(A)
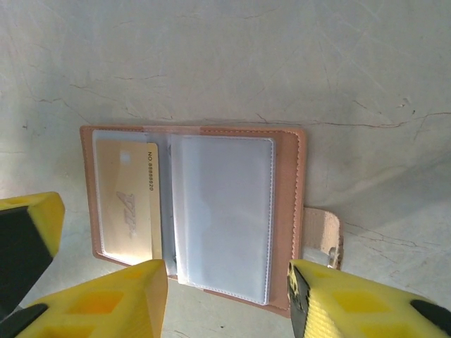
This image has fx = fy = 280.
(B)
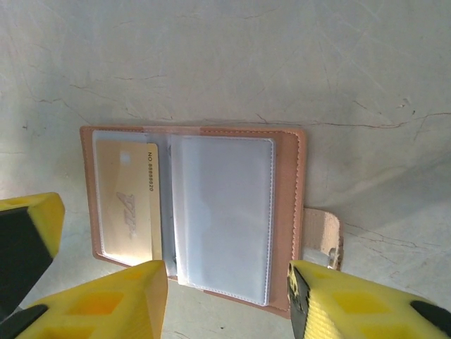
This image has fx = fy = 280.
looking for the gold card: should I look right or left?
left
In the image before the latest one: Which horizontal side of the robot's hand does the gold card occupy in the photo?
left
